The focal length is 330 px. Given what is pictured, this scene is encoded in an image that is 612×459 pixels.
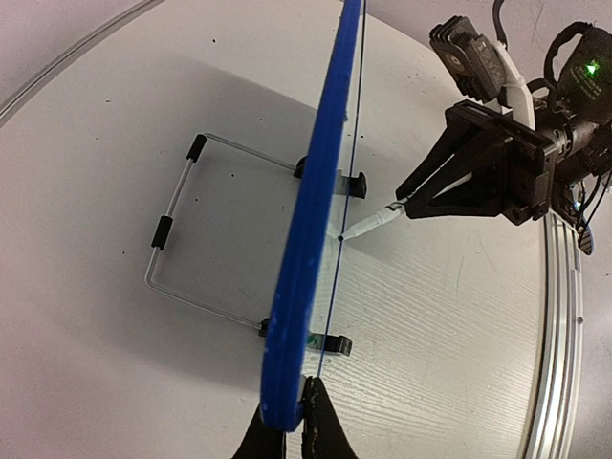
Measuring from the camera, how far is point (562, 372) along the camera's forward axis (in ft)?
0.986

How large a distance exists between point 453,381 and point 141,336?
287 millimetres

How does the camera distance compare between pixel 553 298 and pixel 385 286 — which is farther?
pixel 553 298

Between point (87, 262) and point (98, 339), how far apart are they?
0.213 feet

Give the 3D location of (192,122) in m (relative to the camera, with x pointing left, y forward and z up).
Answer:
(0.110, 0.316, 0.105)

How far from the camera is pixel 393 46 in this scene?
0.504 metres

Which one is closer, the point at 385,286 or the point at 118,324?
the point at 118,324

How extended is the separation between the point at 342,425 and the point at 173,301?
17.0 cm

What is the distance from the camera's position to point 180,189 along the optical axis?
28.0 centimetres

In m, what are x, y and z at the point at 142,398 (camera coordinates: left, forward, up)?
(0.116, 0.200, -0.130)

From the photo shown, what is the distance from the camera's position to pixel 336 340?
0.800ft

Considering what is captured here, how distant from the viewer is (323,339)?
0.247m

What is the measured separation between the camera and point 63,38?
1.055 feet

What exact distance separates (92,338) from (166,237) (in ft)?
0.341

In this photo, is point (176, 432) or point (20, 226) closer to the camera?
point (176, 432)

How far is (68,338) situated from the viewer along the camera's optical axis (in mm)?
201

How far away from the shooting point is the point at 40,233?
0.739 feet

